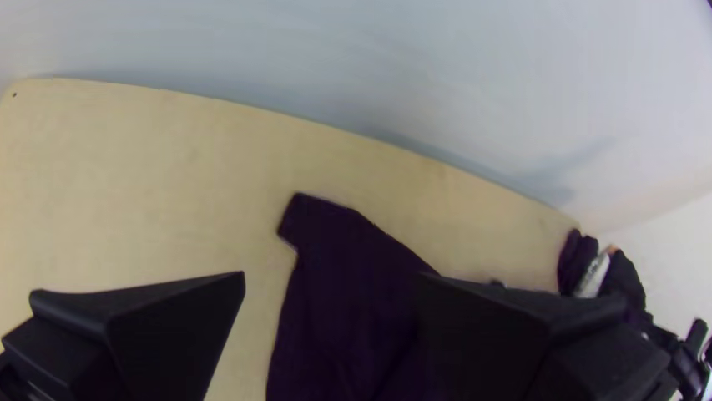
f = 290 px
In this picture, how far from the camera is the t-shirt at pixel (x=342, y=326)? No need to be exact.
roughly 0.25 metres

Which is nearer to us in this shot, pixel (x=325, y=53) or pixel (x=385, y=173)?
pixel (x=325, y=53)

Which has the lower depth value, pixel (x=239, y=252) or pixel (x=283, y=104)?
pixel (x=239, y=252)

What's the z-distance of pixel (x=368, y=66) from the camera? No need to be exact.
roughly 0.27 metres

